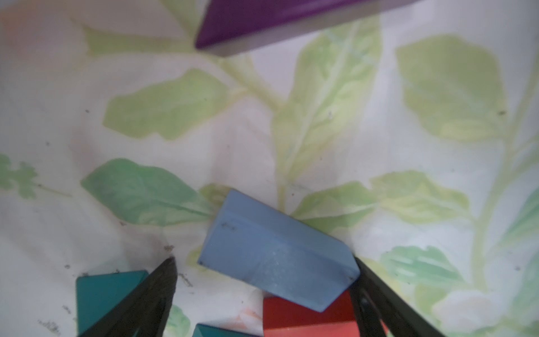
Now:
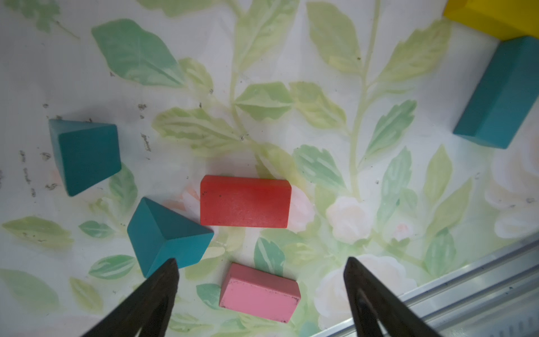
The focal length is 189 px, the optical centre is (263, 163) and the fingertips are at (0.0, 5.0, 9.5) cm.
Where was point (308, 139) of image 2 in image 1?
[403, 239]
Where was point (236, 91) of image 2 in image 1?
[288, 207]
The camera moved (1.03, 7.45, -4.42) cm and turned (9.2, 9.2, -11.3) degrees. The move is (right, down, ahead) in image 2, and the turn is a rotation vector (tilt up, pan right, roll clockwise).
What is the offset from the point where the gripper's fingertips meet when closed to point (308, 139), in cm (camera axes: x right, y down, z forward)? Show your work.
In image 1: (403, 239)
Lens distortion: small
With the camera's turn undone = (403, 239) rotated by (-9.2, -9.2, 11.3) degrees = (351, 291)
Disparity in y = 291 - 139 = 152 px
Pixels from centre = 291 - 163 = 128 px
Depth = (focal length * move down - pixels from centre * move ahead) / disparity = (189 * 7.45 - 128 * (-4.42)) / 152 = (1408.05 - (-565.76)) / 152 = 1973.81 / 152 = 13.0 cm
Right of the camera = (x - centre x) * depth / focal length = (308 - 263) * 13.0 / 189 = 3.1 cm
Down from the camera = (y - centre y) * depth / focal length = (139 - 163) * 13.0 / 189 = -1.7 cm
Offset = (right, down, depth) - fingertips = (3.1, -1.7, 13.0) - (0.0, 5.0, 9.5) = (3.1, -6.7, 3.5) cm
Between the fingers? no
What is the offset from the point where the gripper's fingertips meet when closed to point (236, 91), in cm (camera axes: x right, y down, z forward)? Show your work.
In image 1: (288, 207)
Lens distortion: small
With the camera's turn undone = (288, 207) rotated by (-9.2, -9.2, 11.3) degrees = (246, 241)
Disparity in y = 241 - 91 = 150 px
Pixels from centre = 241 - 163 = 78 px
Depth = (focal length * move down - pixels from centre * move ahead) / disparity = (189 * 7.45 - 78 * (-4.42)) / 150 = (1408.05 - (-344.76)) / 150 = 1752.81 / 150 = 11.7 cm
Right of the camera: about -1.7 cm
Down from the camera: about -4.1 cm
Offset = (right, down, depth) - fingertips = (-1.7, -4.1, 11.7) - (0.0, 5.0, 9.5) = (-1.7, -9.1, 2.2) cm
Between the fingers? no
